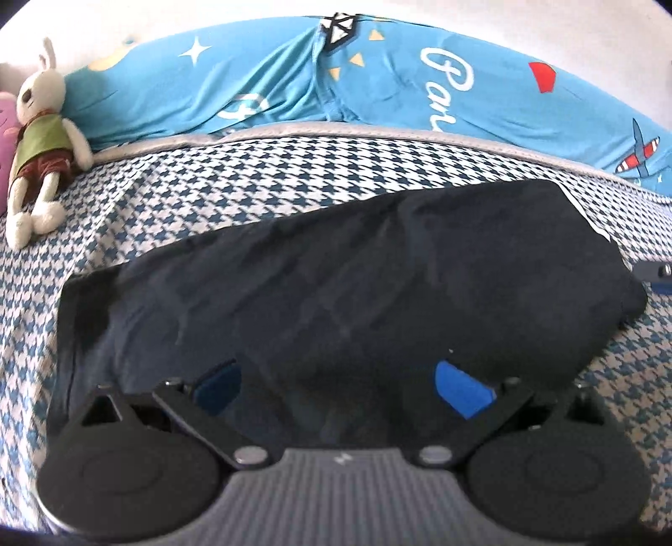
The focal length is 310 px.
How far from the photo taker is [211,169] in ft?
1.018

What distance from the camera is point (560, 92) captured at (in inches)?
13.47

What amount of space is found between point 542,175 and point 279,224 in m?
0.361

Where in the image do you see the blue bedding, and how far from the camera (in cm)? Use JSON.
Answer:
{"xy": [378, 97], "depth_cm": 36.5}

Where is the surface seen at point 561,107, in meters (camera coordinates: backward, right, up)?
(-0.356, 0.359, 0.297)

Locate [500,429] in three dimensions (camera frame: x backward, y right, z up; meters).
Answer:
(-0.067, 0.040, -0.036)

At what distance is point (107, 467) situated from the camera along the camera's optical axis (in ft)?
0.143

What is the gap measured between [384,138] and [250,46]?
231mm

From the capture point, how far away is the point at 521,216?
0.256 metres

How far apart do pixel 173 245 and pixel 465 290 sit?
0.220m

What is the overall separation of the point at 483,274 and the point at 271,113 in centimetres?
33.9

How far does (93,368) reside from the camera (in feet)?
0.501

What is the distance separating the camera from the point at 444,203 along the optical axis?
25.0 centimetres

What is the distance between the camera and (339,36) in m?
0.318

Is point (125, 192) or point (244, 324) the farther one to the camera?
point (125, 192)

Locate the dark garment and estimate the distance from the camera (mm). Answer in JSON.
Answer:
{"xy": [357, 286], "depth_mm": 206}

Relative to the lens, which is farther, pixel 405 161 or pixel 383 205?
pixel 405 161

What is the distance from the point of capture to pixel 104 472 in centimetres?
4.2

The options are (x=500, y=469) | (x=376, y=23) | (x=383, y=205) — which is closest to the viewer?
(x=500, y=469)
